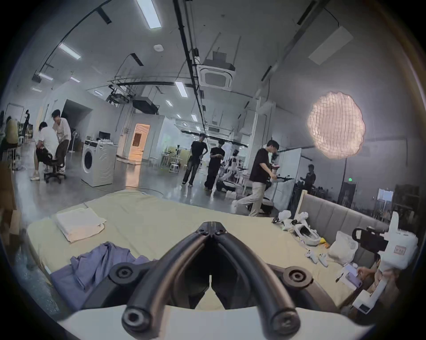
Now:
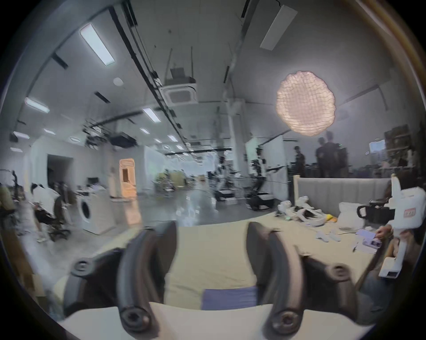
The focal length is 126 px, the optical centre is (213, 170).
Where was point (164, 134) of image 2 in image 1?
[187, 112]
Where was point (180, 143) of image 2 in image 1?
[200, 125]
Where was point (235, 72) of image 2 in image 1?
[275, 74]
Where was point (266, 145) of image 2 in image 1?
[283, 153]
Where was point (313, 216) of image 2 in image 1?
[309, 234]
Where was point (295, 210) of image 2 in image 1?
[292, 223]
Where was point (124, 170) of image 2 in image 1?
[137, 134]
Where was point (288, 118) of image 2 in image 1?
[315, 133]
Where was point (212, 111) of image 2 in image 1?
[241, 104]
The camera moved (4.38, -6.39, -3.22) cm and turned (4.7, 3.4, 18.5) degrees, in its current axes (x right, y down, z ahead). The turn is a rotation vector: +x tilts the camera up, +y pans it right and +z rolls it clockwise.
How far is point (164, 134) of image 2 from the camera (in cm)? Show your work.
Match in image 1: (187, 112)
Lens distortion: too large to triangulate
Depth by eye ≈ 747.5 cm
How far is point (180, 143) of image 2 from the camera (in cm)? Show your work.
Match in image 1: (200, 125)
Lens distortion: small
With the camera's turn undone = (200, 125) rotated by (-4.7, -3.4, -18.5) degrees = (181, 143)
Parallax in x = 181 - 180 = 1 px, too small to triangulate
Depth by eye ≈ 779.1 cm
